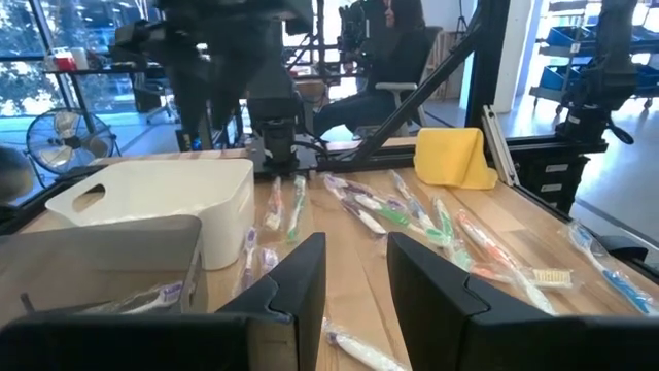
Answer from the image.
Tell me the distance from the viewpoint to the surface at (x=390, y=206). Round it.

About 0.47 m

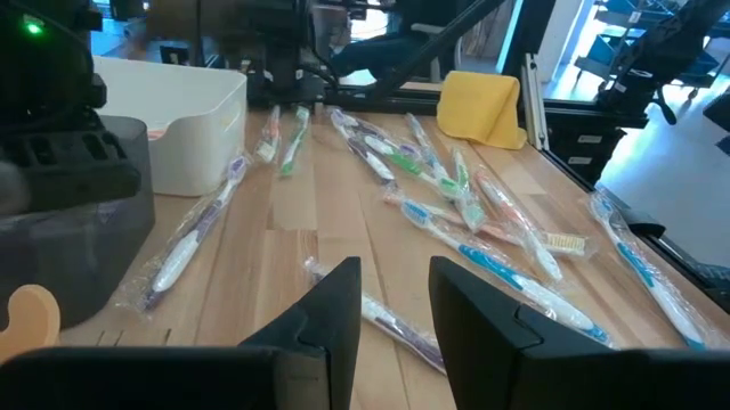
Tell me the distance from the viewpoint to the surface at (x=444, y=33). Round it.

About 0.53 m

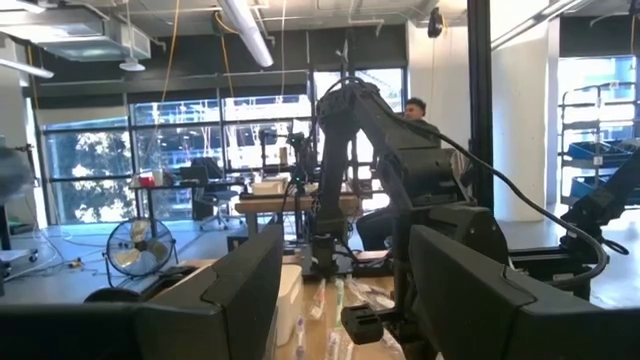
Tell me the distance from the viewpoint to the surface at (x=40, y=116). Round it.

About 4.60 m

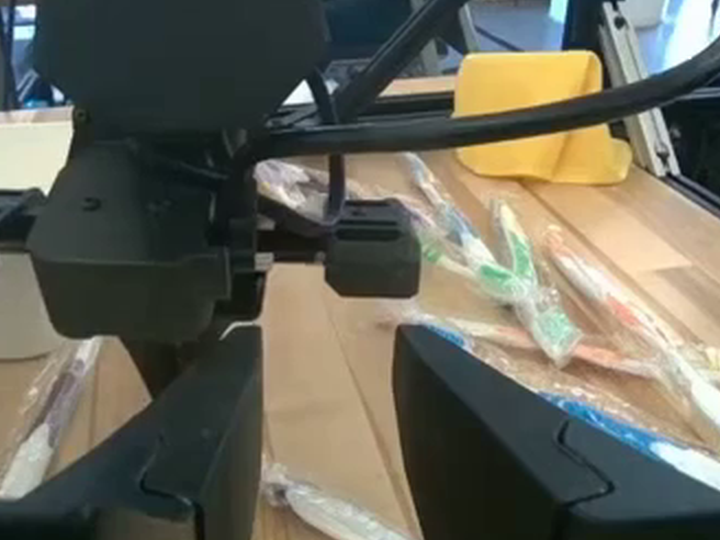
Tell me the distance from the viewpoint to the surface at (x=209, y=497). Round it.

About 0.06 m

